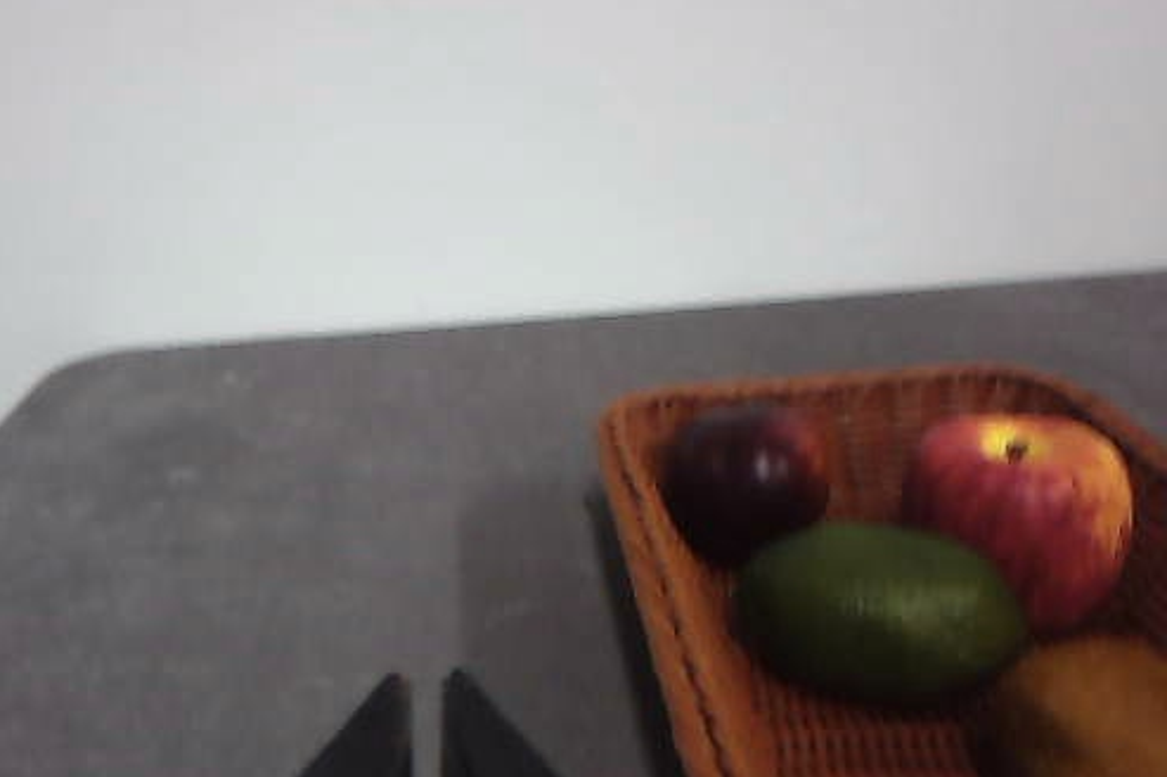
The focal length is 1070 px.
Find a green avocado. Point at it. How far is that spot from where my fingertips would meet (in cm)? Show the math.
Where the fingertips would meet: at (436, 705), depth ≈ 12.3 cm
Green avocado: at (874, 612), depth ≈ 31.7 cm
Ahead = object depth - fingertip depth = 31.7 - 12.3 = 19.4 cm
Right of the fingertips ≈ 13.0 cm
Down from the fingertips ≈ 1.9 cm
Total distance = √(ahead² + right² + down²) = √(19.4² + 13.0² + 1.9²) = 23.4 cm
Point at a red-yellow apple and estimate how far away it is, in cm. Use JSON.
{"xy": [1028, 486], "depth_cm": 34.2}
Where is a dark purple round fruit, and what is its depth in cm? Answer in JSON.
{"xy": [744, 470], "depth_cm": 39.7}
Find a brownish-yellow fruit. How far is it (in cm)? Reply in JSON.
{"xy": [1075, 723], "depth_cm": 26.5}
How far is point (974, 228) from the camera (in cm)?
72.9
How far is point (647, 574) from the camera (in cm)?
33.7
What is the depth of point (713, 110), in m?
0.692
